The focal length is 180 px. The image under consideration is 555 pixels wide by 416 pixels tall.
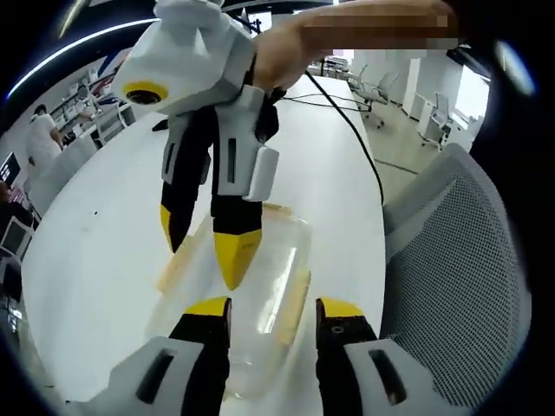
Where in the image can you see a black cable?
[347,120]

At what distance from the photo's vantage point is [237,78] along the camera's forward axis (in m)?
0.077

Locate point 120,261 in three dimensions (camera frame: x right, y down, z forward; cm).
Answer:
(-25.4, 7.7, 21.3)

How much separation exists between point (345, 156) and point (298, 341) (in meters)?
0.365

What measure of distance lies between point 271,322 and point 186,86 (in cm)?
21.5

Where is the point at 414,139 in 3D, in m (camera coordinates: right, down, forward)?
(2.468, -1.307, 2.335)

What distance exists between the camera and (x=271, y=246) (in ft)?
0.778

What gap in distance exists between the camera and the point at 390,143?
2.123 m

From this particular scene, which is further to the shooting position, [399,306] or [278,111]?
[278,111]

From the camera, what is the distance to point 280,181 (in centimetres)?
31.8

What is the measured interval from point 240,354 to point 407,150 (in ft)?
9.596

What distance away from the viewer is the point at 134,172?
0.371 metres

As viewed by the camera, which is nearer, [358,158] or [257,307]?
[257,307]

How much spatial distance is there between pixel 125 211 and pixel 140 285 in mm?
184

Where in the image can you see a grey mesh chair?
(451,260)

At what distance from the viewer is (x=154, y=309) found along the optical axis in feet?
0.567

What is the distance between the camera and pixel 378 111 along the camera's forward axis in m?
3.133

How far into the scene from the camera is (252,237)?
0.375 ft

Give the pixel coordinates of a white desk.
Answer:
(105, 260)

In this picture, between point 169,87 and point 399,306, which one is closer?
point 169,87

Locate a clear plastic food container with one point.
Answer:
(260, 286)
